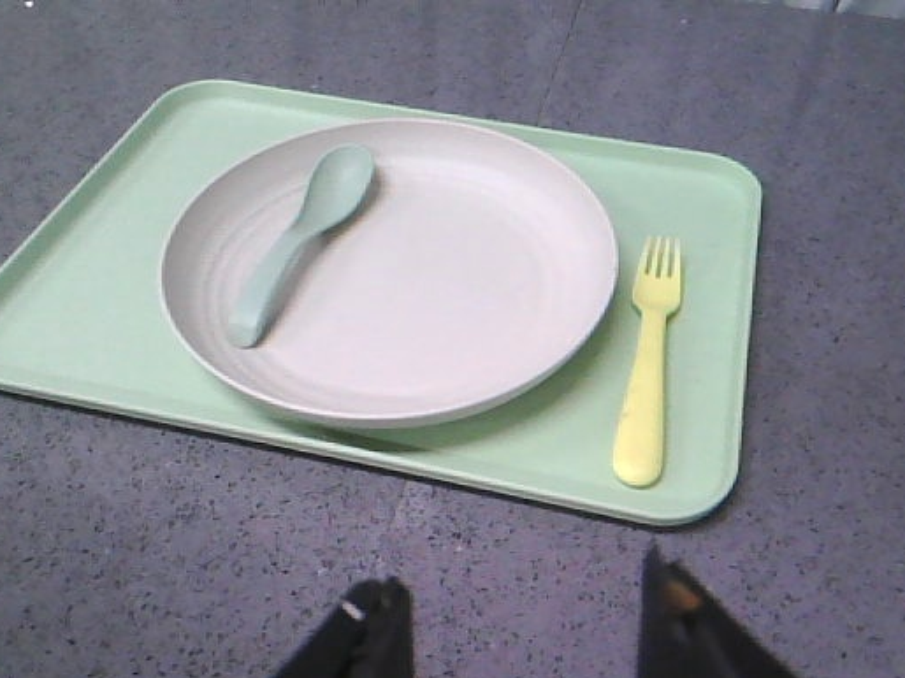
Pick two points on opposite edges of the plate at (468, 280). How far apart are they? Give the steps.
Actual span ~ 22.1 cm
Opposite edges: (162, 273), (615, 273)
Apparent span = 615 - 162 = 453 px
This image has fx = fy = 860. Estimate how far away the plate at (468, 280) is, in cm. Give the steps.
Depth = focal length * actual span / apparent span = 860 * 22.1 / 453 = 42.0 cm
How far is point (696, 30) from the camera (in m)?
0.65
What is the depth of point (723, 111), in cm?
57.8
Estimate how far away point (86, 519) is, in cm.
36.4
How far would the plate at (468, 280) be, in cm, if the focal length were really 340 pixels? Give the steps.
Depth = focal length * actual span / apparent span = 340 * 22.1 / 453 = 16.6 cm
